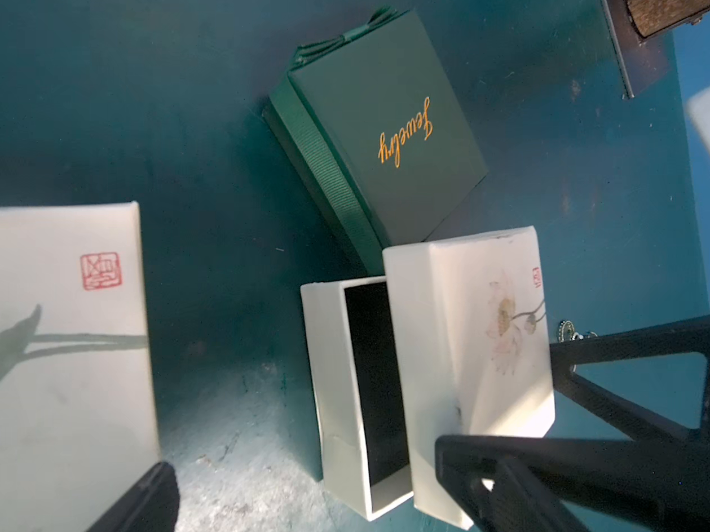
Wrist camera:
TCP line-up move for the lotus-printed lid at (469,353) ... Right by 4.4cm and up by 0.0cm.
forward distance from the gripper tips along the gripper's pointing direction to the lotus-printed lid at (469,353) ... 3.6cm.
